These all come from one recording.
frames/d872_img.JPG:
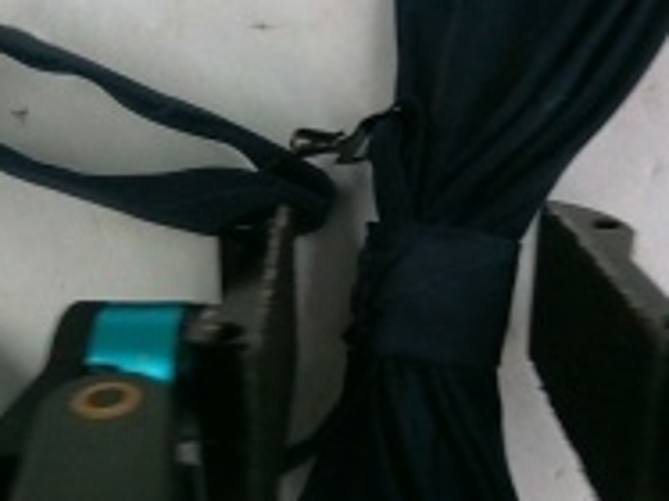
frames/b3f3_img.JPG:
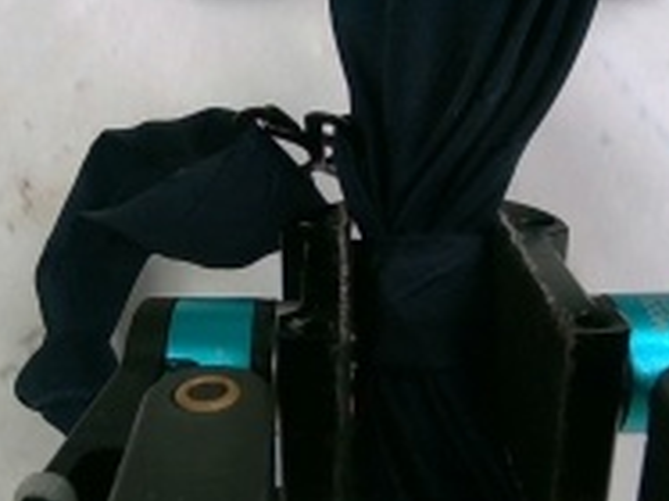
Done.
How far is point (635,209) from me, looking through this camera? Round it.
7 inches
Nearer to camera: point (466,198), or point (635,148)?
point (466,198)
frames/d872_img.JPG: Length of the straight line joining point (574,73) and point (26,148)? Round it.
3 inches
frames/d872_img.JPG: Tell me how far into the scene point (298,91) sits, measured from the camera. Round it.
5 inches
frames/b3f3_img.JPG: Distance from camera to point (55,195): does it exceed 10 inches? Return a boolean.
false
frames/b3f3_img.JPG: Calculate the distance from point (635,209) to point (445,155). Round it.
4 inches
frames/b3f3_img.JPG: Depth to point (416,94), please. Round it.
3 inches
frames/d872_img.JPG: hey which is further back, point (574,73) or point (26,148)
point (26,148)
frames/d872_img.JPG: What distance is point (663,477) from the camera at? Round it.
3 inches
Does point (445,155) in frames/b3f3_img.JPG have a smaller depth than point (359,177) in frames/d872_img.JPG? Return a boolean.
true
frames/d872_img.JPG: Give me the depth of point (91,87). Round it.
5 inches
